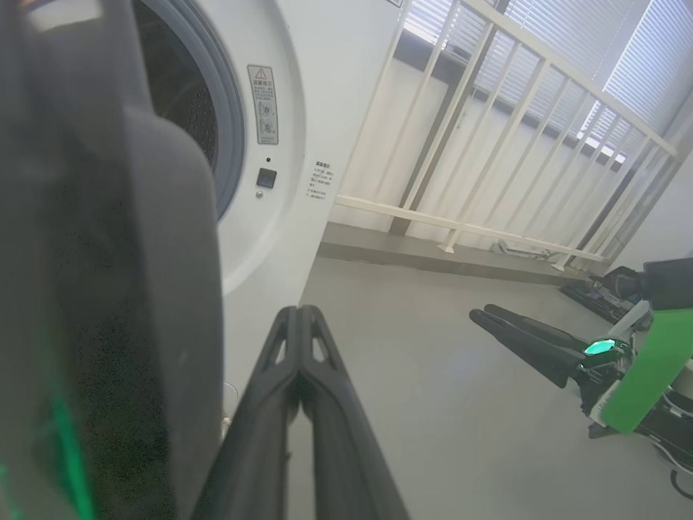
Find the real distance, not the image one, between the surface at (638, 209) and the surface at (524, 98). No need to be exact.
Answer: about 1.2 m
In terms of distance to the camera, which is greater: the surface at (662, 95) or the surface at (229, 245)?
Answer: the surface at (662, 95)
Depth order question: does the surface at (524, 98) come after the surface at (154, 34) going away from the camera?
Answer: yes
